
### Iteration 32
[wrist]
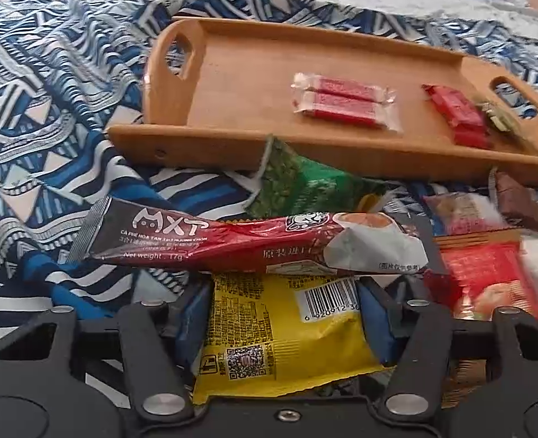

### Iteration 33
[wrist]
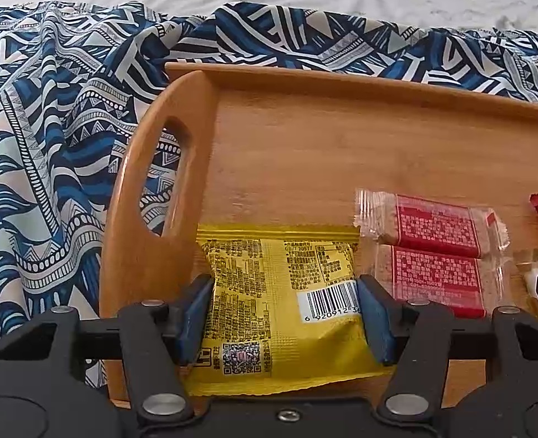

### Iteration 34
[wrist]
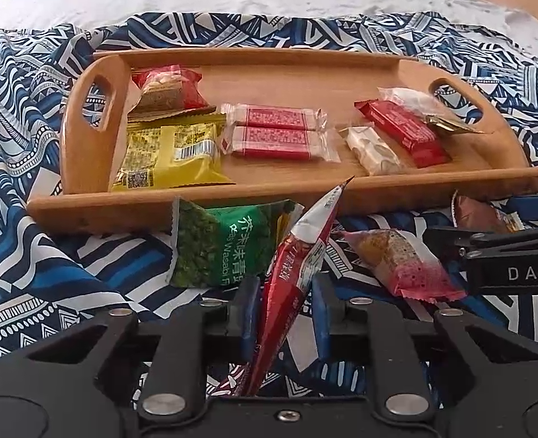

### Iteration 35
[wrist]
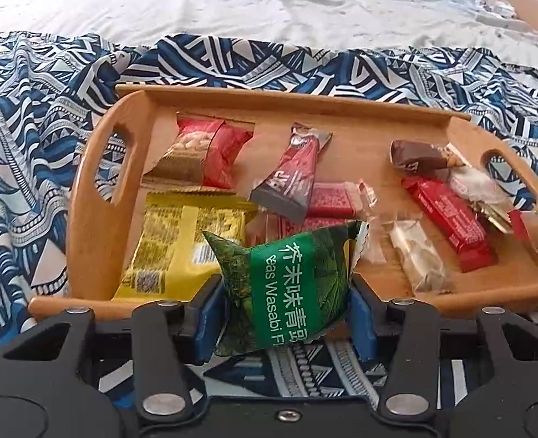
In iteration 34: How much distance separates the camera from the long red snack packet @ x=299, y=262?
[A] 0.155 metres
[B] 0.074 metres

[A]

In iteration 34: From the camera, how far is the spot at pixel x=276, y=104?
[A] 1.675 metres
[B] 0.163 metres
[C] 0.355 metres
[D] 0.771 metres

[C]

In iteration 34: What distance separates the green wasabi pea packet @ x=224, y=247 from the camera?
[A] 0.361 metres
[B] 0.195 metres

[B]

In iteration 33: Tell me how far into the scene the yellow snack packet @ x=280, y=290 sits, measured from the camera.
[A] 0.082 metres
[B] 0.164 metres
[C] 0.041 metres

[B]

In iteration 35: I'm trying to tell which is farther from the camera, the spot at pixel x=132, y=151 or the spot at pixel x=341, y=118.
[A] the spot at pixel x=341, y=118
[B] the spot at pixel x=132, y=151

[A]

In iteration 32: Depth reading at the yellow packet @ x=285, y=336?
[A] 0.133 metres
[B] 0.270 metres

[A]

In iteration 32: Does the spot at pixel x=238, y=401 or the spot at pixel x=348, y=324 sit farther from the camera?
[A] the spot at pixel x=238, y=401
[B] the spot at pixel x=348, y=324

[B]

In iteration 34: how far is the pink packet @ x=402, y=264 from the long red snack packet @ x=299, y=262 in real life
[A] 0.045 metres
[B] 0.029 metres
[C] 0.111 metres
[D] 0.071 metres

[D]

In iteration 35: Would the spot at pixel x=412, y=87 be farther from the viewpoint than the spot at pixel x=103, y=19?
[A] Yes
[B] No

[B]

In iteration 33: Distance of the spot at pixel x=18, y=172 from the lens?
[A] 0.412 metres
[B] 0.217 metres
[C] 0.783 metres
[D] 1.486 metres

[B]

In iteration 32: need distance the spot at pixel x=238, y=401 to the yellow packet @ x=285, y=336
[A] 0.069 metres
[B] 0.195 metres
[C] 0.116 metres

[A]

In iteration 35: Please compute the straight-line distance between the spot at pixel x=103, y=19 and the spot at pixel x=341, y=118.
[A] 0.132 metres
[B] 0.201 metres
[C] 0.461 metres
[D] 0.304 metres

[C]

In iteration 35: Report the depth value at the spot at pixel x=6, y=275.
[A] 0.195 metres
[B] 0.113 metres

[A]

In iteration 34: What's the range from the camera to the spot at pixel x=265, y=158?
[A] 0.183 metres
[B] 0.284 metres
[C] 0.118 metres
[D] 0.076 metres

[B]

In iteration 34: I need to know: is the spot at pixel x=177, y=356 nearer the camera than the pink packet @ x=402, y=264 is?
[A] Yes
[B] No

[A]

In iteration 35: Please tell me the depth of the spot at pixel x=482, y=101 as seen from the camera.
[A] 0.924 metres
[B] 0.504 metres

[B]

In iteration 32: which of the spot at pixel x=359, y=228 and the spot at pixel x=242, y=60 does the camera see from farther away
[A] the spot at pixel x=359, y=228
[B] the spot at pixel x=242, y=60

[B]

